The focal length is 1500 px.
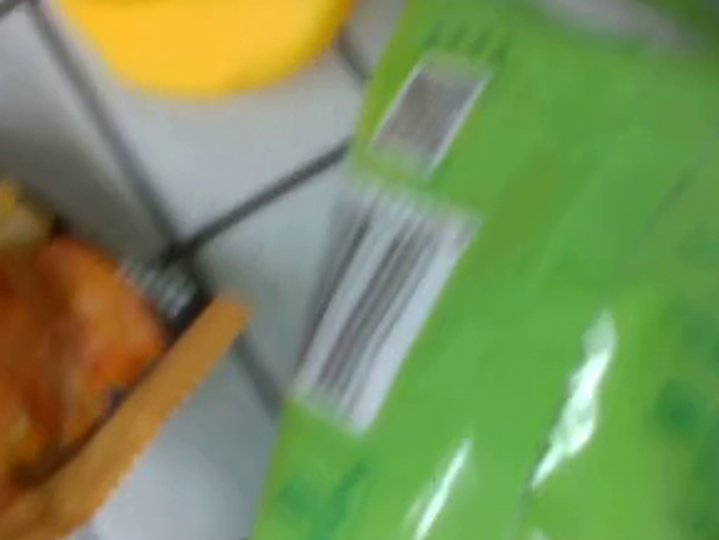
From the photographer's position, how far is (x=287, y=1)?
229 mm

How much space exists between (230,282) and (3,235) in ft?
0.119

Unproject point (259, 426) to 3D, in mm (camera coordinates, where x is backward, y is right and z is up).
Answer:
(-245, -16, -26)

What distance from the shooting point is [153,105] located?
24.3cm

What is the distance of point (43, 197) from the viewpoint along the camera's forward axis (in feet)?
0.805

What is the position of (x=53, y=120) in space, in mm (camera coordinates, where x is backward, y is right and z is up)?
(-245, -49, 24)

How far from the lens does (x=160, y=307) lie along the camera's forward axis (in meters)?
0.236

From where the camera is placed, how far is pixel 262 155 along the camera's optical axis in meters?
0.242

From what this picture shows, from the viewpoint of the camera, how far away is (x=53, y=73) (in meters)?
0.245

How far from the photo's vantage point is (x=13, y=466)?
9.04 inches

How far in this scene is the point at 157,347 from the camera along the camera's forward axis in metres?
0.235

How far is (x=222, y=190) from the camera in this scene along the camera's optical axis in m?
0.243

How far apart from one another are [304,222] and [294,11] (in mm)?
35

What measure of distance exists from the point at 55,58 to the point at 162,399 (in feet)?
0.193

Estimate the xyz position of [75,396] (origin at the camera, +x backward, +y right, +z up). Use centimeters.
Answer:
(-23.5, -4.4, -2.0)
